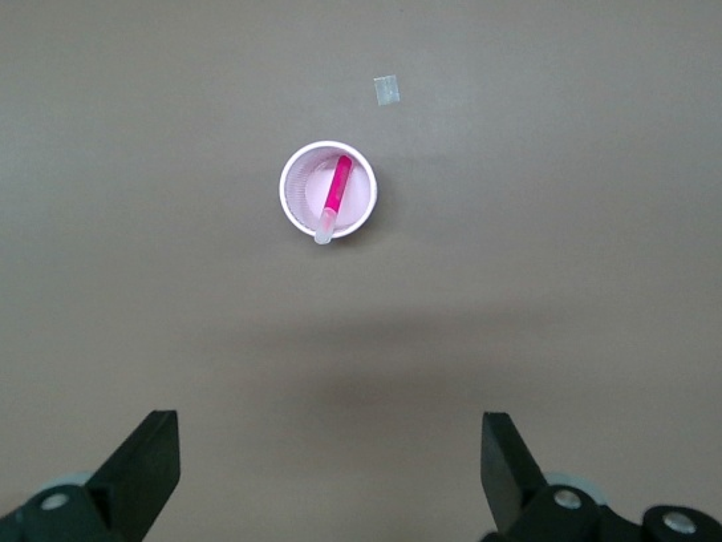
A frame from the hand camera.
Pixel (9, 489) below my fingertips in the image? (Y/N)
Y
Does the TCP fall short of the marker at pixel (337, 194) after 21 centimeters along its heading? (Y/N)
Y
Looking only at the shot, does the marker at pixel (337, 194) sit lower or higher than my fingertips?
higher
